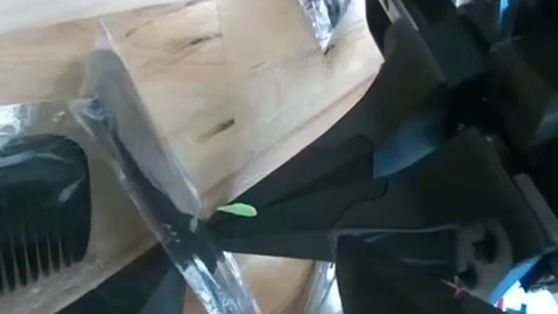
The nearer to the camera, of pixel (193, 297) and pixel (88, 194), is pixel (88, 194).
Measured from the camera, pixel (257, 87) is 130 mm away.
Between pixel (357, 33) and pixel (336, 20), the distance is 21 mm.
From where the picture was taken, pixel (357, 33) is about 185 mm away.
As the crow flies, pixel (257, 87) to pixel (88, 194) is 64 mm.
